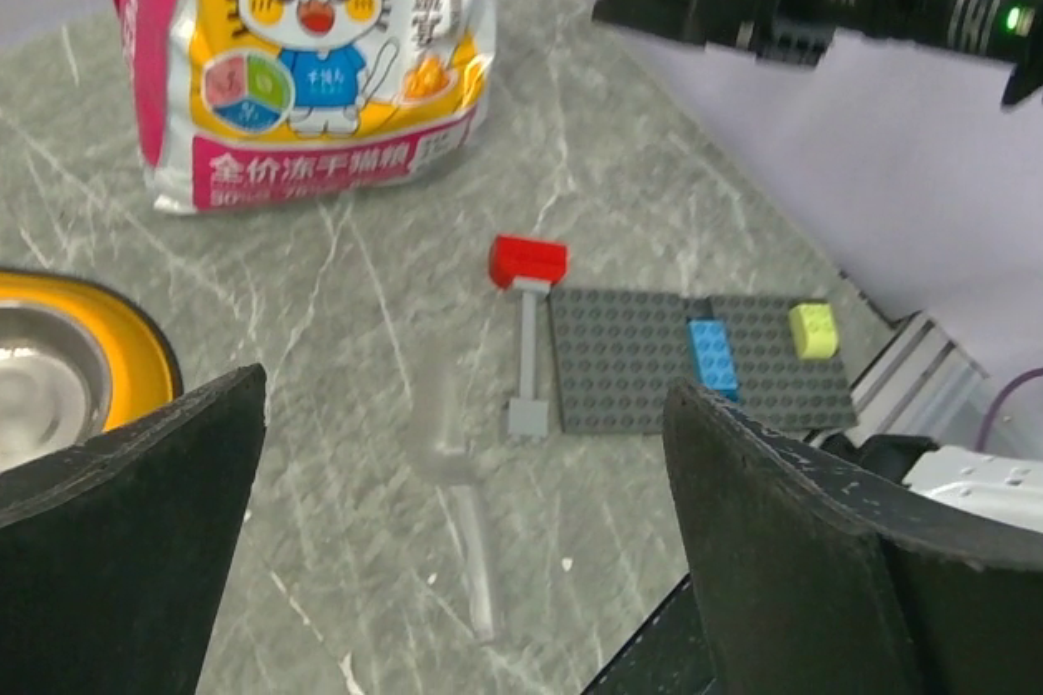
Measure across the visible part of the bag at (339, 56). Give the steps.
Real size ≈ 26.8 cm
Edge pixels: (126, 56), (493, 56)
Apparent size = 493 − 126 = 367 px
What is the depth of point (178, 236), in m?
0.582
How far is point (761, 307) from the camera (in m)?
0.677
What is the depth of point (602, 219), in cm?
69.6
